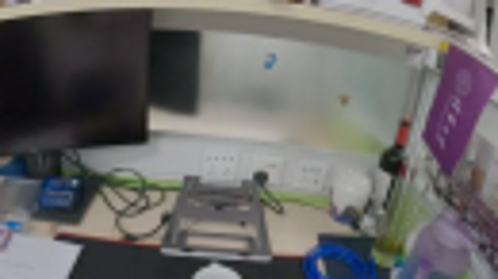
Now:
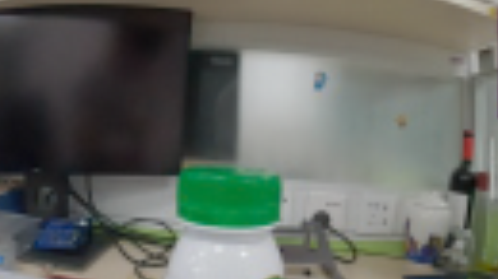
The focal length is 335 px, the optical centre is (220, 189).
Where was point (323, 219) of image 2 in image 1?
[261, 178]
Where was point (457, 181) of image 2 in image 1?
[386, 160]
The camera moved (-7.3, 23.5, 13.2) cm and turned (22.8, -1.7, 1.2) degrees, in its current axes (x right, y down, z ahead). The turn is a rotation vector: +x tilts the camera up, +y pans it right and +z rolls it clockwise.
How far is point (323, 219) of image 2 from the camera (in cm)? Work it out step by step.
In image 1: (261, 178)
Lens distortion: small
With the camera's turn undone = (261, 178) rotated by (-22.8, 1.7, -1.2) degrees = (276, 316)
Disparity in y = 316 − 219 = 97 px
Pixels from centre = 316 − 189 = 127 px
Depth = (focal length × move down − pixels from centre × move ahead) / disparity = (335 × 23.5 − 127 × 13.2) / 97 = (7872.5 − 1676.4) / 97 = 6196.1 / 97 = 63.9 cm
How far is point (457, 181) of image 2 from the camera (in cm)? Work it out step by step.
In image 1: (386, 160)
Lens distortion: too large to triangulate
Estimated depth ≈ 58.1 cm
